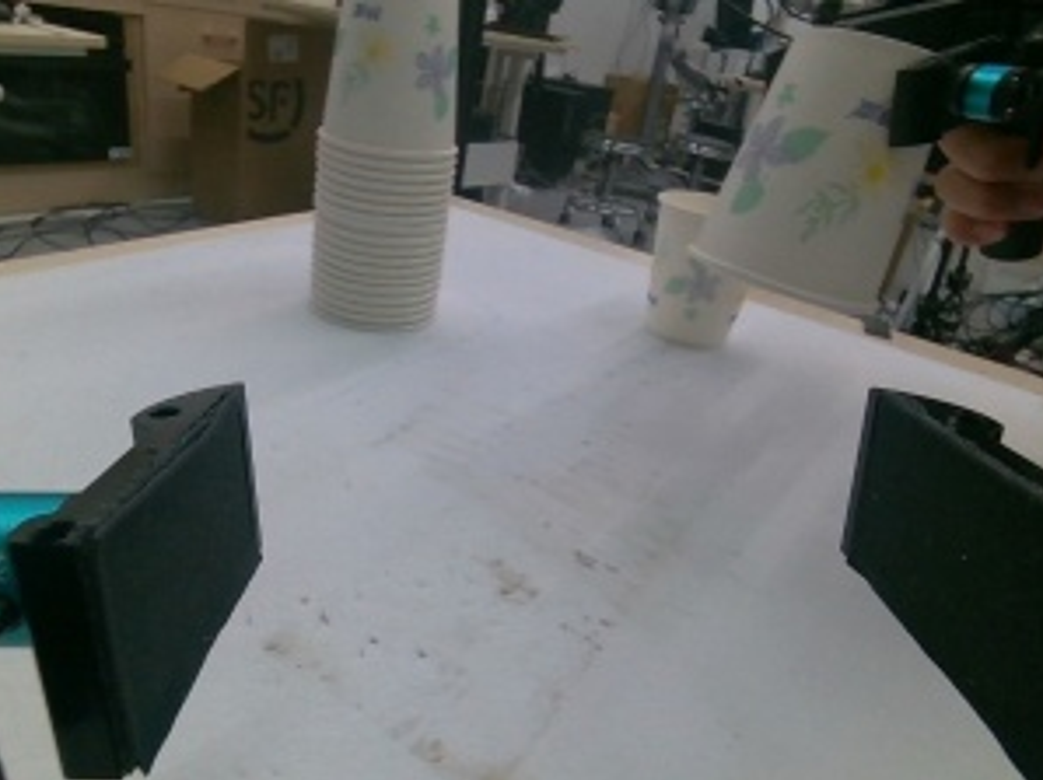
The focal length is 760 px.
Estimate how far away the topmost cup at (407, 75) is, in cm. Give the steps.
Physical span ≈ 5.9 cm
Edge pixels: (330, 75), (453, 75)
Span in pixels = 453 - 330 = 123 px
Distance from the camera = focal length × physical span / span in pixels = 760 × 5.9 / 123 = 36.5 cm
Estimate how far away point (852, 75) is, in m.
0.23
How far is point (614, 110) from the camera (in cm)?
404.0
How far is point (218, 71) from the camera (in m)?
2.51
